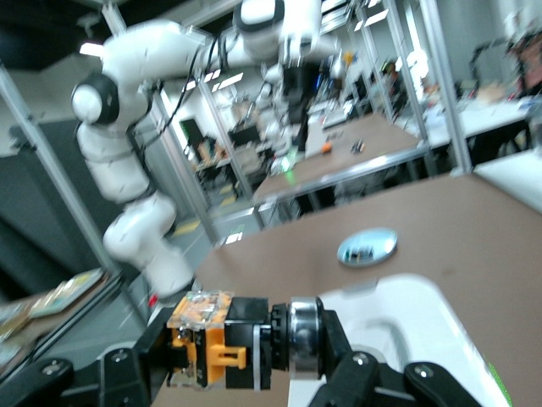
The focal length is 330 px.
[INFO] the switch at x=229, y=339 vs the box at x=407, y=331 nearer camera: switch
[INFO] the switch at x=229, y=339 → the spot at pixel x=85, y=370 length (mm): 50
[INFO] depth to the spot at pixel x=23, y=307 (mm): 1683
